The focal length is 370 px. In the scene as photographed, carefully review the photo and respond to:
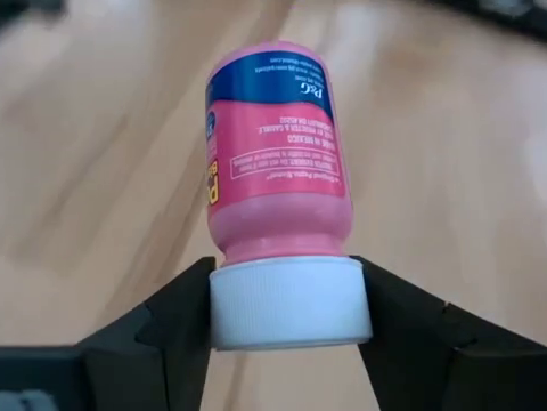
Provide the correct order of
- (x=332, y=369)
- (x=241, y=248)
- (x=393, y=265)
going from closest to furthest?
(x=241, y=248) → (x=332, y=369) → (x=393, y=265)

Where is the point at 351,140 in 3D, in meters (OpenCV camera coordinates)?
(0.057, -0.048, 0.279)

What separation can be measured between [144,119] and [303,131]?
182mm

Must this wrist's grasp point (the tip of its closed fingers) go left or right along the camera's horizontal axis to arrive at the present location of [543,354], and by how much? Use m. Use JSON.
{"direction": "right", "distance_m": 0.030}

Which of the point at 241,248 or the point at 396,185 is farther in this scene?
the point at 396,185

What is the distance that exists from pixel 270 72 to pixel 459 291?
0.193m

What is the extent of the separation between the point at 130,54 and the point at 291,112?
0.235 m

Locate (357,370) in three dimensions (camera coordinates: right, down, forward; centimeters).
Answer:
(4.0, 8.0, 18.2)

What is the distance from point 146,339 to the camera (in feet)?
0.192

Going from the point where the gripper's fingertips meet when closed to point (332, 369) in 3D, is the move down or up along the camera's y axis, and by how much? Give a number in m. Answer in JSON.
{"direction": "down", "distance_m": 0.060}

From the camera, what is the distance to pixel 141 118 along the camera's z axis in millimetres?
238

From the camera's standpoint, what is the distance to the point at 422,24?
426 millimetres

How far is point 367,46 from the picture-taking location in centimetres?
36.8

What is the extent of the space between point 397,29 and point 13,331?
0.428 m

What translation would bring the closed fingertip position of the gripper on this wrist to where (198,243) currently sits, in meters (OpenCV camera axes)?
(-0.042, 0.002, 0.088)

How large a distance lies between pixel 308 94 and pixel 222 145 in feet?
0.082

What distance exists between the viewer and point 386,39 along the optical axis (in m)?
0.385

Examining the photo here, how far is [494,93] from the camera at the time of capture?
0.375 meters

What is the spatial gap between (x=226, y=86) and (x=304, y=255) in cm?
4.8

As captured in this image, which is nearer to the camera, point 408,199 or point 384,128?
point 408,199

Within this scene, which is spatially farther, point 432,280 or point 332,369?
point 432,280

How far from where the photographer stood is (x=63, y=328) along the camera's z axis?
0.155m

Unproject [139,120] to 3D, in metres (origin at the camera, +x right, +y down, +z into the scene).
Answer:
(-0.089, -0.056, 0.237)

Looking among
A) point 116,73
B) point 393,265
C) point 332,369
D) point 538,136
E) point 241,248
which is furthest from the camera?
point 538,136

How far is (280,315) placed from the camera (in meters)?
0.073

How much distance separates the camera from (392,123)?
0.305m

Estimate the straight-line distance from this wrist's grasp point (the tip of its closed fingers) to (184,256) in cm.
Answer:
9.5
